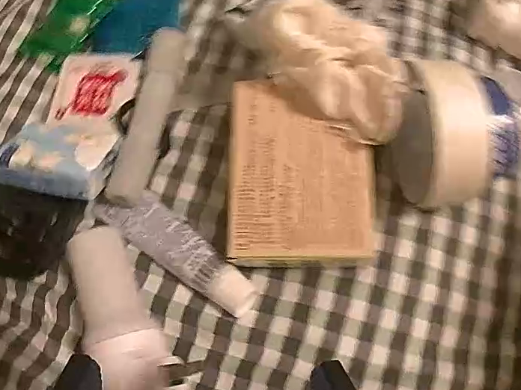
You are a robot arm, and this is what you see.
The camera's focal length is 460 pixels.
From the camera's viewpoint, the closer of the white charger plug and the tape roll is the tape roll.
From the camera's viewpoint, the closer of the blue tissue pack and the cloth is the cloth.
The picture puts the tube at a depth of 25 centimeters.
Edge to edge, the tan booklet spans 8 centimeters.
